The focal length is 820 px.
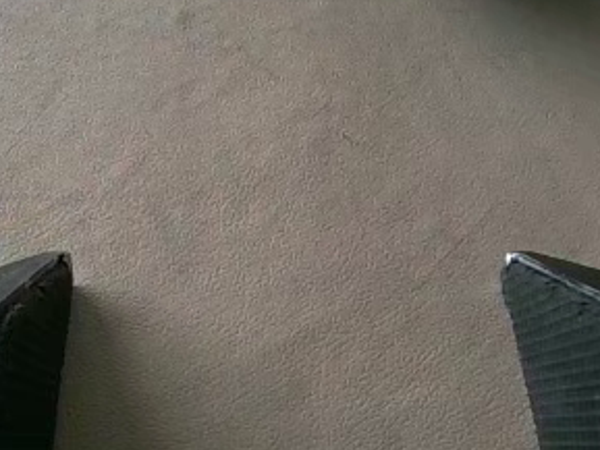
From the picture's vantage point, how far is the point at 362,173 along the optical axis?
0.402 ft

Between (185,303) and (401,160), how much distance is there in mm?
41

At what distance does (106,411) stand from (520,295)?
0.053 meters

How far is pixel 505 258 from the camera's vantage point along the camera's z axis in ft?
0.367

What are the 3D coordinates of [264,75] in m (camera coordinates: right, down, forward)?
(-0.006, -0.024, 0.133)

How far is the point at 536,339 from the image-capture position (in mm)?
100

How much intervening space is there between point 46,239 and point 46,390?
2.8cm

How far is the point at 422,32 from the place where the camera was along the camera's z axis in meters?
0.144

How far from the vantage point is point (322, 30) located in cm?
14.1

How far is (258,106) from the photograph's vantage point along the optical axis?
12.8cm

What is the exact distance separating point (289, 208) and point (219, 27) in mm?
39

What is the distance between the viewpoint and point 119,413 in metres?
0.097

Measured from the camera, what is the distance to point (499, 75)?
13.9cm

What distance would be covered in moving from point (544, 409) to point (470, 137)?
48mm

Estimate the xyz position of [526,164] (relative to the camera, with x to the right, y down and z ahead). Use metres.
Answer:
(0.034, -0.009, 0.128)

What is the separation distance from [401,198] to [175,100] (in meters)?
0.038

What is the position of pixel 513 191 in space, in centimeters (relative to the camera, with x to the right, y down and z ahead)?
(3.1, -0.5, 12.4)

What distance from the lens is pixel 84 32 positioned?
13.4cm
